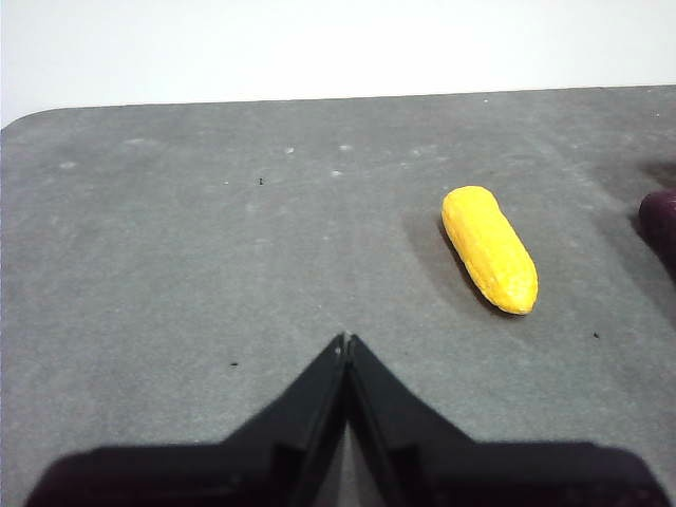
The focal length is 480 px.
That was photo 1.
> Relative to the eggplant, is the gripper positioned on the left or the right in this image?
left
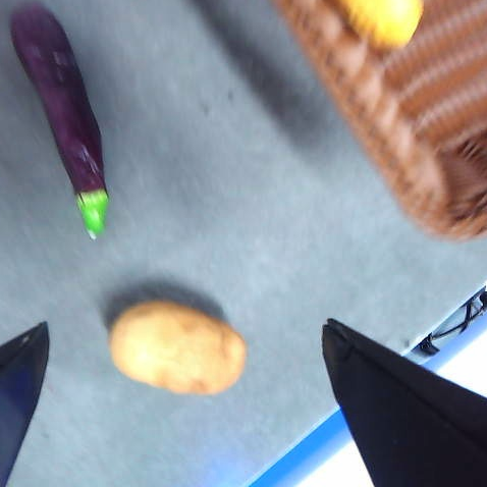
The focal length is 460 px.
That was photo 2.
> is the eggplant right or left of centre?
left
